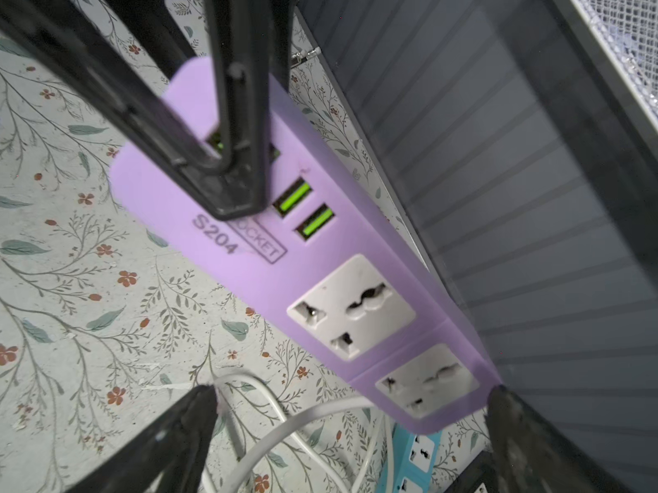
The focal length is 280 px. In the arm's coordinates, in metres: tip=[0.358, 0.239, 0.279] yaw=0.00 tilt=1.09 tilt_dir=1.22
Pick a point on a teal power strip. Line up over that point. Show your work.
Teal power strip: pixel (415, 448)
Where the gripper would land: (215, 407)
Offset right in the picture: about 0.237 m
Offset up in the picture: about -0.040 m
Picture right, in the arm's axes = (cos(yaw), sin(yaw)) = (cos(0.00), sin(0.00)) = (1.000, 0.000)
Picture up, in the arm's axes = (-sin(yaw), cos(yaw)) = (0.000, 1.000)
Move = offset right * picture right + offset up * picture up = 0.237 * (1.000, 0.000) + (-0.040) * (0.000, 1.000) = (0.237, -0.040) m
Target = tip + move = (0.358, 0.239) + (0.237, -0.040) = (0.595, 0.199) m
Length of the move = sqrt(0.237^2 + (-0.040)^2) = 0.240 m
Lined up to begin with (within 0.02 m)? 0.240 >= 0.02, so no
